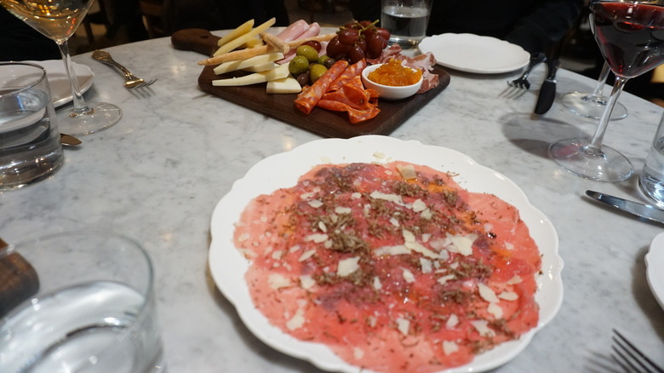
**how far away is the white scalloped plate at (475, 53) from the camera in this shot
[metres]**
0.856 m

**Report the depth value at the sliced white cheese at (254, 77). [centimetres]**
70.8 cm

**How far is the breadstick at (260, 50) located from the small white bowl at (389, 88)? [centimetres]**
18.5 cm

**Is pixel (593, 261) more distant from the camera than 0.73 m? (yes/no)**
No

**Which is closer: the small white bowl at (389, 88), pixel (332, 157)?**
Pixel (332, 157)

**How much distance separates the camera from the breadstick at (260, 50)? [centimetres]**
73.4 cm

